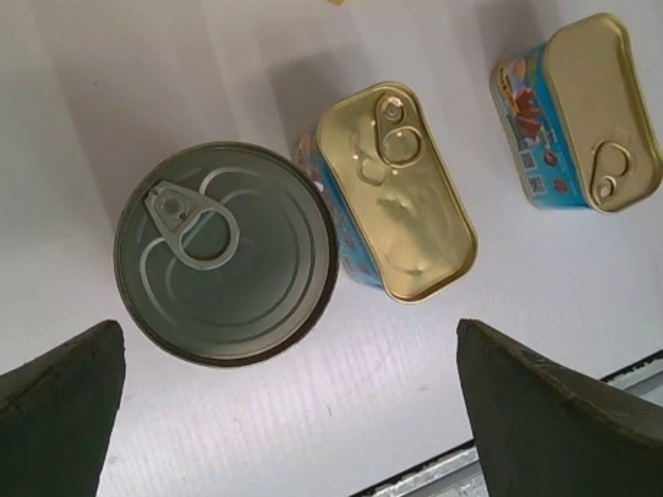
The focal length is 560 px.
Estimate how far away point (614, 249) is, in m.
0.36
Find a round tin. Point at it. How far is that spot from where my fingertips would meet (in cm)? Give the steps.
Where the fingertips would meet: pixel (289, 335), depth: about 14.9 cm
Round tin: pixel (227, 249), depth: about 18.6 cm
Forward = object depth - fingertip depth = 18.6 - 14.9 = 3.7 cm
Right of the fingertips: about -2.1 cm
Down from the fingertips: about -2.4 cm
Distance = sqrt(forward^2 + right^2 + down^2) = sqrt(3.7^2 + (-2.1)^2 + (-2.4)^2) = 4.9 cm
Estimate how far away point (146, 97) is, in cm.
27.6
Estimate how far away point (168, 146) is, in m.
0.28
